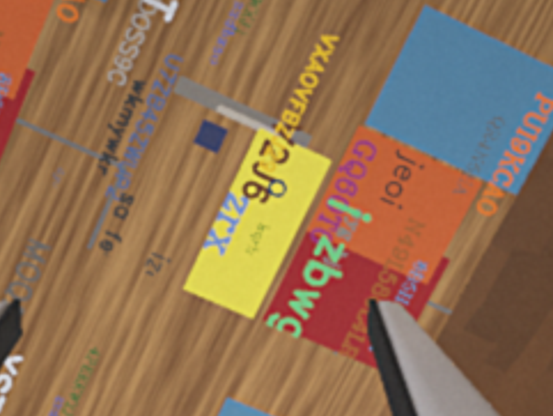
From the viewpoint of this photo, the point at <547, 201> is 1145 millimeters away.
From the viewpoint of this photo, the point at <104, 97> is 319 millimeters away.
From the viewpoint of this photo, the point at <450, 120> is 324 millimeters away.
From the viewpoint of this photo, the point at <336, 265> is 342 millimeters away.
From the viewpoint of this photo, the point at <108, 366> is 355 millimeters away.
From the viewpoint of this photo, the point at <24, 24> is 310 millimeters away.
